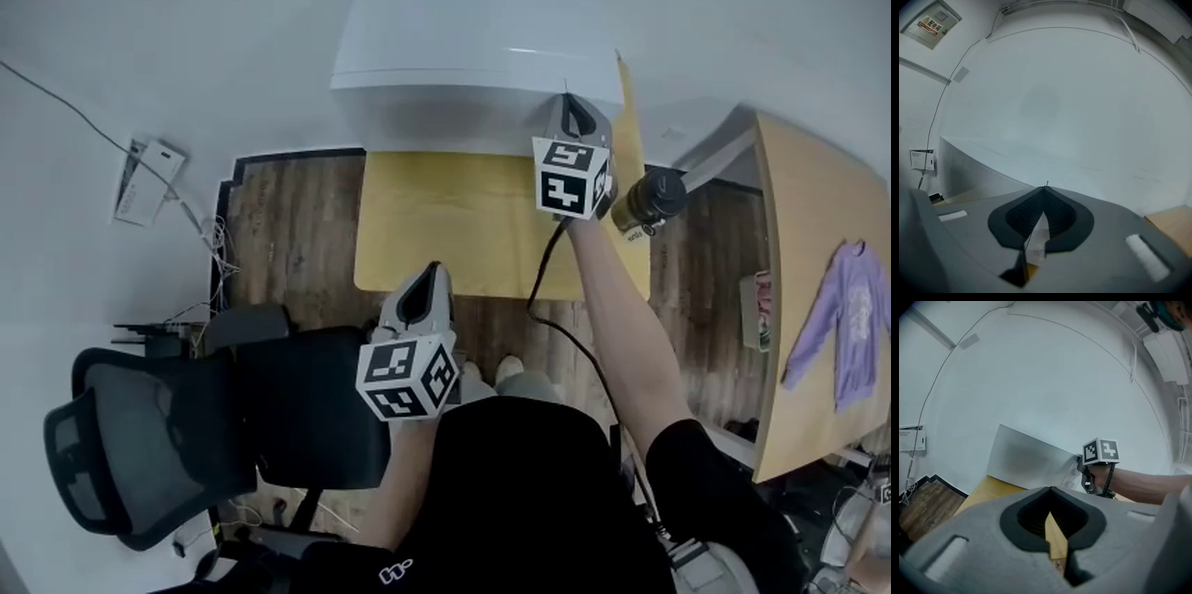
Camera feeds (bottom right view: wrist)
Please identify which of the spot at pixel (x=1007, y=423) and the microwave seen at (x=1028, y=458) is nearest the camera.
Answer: The microwave seen at (x=1028, y=458)
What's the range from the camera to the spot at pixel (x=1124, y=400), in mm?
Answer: 649 millimeters
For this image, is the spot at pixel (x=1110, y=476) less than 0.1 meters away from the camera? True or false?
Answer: False
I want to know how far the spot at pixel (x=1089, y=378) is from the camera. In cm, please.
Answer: 57.8 centimeters
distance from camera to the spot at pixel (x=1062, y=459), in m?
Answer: 0.382 meters
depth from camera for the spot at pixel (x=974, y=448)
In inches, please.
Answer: 24.0 inches
